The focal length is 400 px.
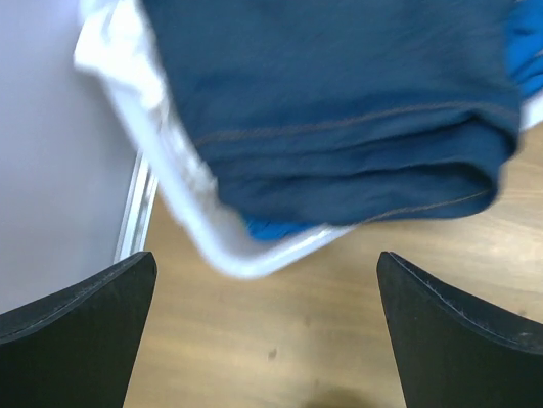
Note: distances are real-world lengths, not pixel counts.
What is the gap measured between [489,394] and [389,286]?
0.217ft

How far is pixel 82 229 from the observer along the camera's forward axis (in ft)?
1.196

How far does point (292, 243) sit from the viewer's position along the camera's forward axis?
0.276 metres

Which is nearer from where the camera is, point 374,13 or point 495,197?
point 495,197

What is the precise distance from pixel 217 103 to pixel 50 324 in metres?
0.219

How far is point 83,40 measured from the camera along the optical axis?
0.278 metres

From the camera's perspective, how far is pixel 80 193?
35.0 cm

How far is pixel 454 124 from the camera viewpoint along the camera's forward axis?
0.232 m

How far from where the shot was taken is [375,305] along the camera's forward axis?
367mm

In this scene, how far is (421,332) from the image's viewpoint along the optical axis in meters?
0.104

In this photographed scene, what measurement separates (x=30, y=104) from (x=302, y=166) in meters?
0.191

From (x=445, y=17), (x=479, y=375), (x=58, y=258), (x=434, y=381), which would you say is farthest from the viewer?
(x=58, y=258)

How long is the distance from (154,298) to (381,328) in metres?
0.220

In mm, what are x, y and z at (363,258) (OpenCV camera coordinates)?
(86, 51, 372)

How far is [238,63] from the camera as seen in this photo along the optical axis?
28.6cm

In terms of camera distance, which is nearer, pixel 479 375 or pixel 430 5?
pixel 479 375

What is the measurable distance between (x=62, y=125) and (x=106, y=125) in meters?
0.058

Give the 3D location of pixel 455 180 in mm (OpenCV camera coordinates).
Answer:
(116, -15, 249)

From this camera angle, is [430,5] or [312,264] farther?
[312,264]

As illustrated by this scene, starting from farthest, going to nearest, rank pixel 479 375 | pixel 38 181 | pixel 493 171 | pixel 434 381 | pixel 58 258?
pixel 58 258, pixel 38 181, pixel 493 171, pixel 434 381, pixel 479 375

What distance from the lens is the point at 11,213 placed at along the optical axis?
28.1 centimetres

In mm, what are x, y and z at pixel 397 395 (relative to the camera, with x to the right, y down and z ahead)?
(115, 175, 358)

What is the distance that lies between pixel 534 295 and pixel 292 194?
257 mm
